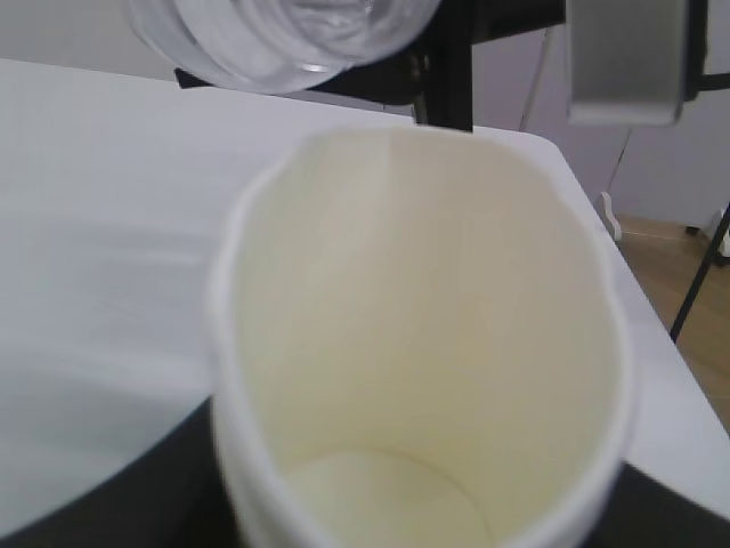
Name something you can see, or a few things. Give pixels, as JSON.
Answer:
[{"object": "cup", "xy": [422, 344]}]

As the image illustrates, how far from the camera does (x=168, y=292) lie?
0.809ft

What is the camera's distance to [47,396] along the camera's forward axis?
0.624 feet

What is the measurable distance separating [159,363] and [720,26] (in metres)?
1.542

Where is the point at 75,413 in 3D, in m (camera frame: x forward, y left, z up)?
(0.186, 0.095, -0.052)

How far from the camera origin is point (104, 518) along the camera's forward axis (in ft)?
0.177

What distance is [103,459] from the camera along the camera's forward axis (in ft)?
0.566

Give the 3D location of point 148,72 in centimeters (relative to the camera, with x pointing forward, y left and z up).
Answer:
(62.2, 23.8, 20.1)

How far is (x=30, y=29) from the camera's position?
1.903 feet

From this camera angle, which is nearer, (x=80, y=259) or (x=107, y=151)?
(x=80, y=259)

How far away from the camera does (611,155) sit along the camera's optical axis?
1.490 m

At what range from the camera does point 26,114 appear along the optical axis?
0.395 m

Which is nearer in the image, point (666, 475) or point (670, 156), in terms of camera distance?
point (666, 475)

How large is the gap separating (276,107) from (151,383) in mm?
329

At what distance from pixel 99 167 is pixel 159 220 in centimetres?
7.6

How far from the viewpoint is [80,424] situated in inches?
7.19

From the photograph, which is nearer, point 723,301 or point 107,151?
point 107,151

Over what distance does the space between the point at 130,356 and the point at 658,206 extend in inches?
66.86
